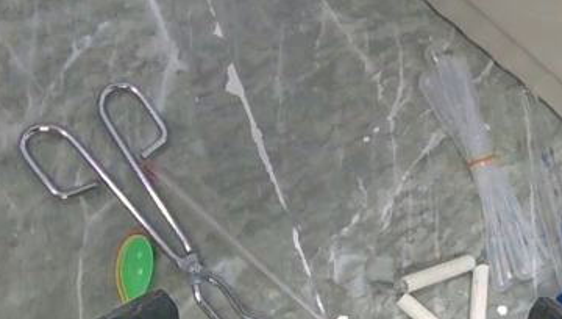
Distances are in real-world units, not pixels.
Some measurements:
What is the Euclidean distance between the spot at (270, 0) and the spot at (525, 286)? 0.258 m.
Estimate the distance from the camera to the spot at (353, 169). 0.440 m.
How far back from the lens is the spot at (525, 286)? 0.436 m.
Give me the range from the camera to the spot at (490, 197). 0.453 m.
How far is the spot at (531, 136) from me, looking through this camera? 0.478 m.
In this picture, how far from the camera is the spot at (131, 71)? 0.431 m.
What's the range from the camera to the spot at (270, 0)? 0.469 m.
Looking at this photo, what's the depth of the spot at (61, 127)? 0.409 m.
